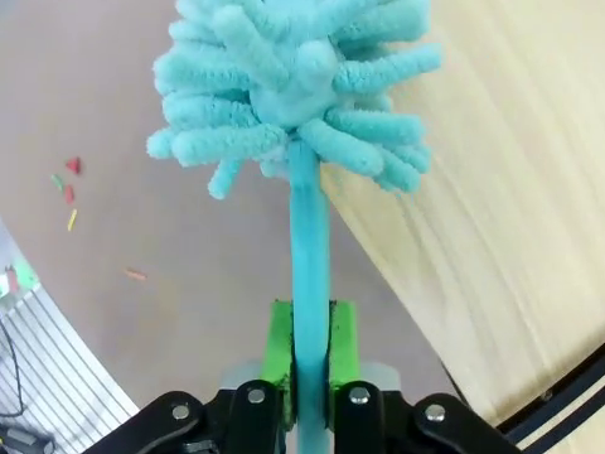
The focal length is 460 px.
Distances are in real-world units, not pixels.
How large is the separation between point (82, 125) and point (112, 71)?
0.265ft

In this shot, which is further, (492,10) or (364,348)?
(364,348)

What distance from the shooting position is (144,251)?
55.5 cm

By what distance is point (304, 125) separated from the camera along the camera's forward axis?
111 millimetres

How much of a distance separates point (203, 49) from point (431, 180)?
0.117m

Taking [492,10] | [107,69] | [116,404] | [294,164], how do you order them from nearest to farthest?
[294,164] < [492,10] < [107,69] < [116,404]

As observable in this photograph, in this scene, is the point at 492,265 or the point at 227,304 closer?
the point at 492,265

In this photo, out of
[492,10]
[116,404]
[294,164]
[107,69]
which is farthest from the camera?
[116,404]

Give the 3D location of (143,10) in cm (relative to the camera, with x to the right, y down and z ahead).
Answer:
(-20.2, -27.4, 50.7)

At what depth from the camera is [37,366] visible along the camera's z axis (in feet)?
2.438

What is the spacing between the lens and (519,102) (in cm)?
18.3

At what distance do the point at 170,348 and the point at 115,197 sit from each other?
21.1 cm

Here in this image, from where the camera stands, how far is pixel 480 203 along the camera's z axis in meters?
0.191

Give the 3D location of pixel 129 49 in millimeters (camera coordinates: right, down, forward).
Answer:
(-219, -223, 516)

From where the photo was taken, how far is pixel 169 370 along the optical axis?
578 millimetres

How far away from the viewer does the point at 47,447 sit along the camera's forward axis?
749 mm

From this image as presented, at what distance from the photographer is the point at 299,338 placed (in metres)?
0.121

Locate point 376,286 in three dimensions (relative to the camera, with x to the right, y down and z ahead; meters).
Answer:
(0.090, 0.073, 0.549)

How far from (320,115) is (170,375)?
552 millimetres

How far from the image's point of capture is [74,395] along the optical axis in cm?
74.9

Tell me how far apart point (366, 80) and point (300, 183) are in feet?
0.103

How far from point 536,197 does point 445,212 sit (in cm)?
4.5

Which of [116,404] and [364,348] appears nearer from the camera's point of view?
[364,348]
